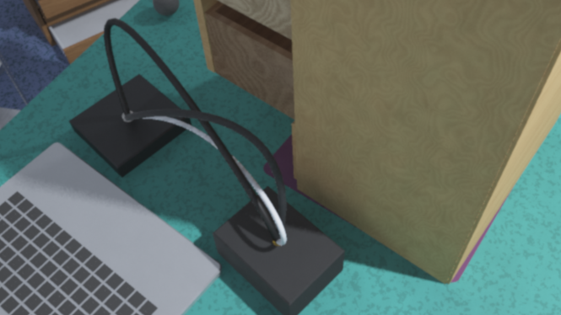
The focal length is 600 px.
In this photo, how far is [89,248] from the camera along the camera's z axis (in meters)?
0.754

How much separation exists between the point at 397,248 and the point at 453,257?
8.7 cm

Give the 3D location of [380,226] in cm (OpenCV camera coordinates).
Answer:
(12.1, 8.3, 72.4)

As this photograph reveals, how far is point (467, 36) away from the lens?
17.06 inches

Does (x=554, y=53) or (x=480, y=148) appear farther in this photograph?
(x=480, y=148)

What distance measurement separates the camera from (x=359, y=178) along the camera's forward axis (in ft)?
2.219

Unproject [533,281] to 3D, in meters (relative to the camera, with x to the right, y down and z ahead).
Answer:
(0.305, 0.150, 0.716)

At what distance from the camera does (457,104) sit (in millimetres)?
489

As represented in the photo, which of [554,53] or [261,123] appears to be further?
[261,123]

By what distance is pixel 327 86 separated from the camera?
59.3cm

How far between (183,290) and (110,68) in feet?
1.042

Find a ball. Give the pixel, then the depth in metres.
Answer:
[165, 2], 0.973 metres

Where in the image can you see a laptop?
[56,274]

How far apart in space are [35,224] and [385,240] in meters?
0.444

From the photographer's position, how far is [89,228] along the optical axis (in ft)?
2.526

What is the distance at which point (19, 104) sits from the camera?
1934 mm

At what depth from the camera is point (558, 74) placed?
0.473m

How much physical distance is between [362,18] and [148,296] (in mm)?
420
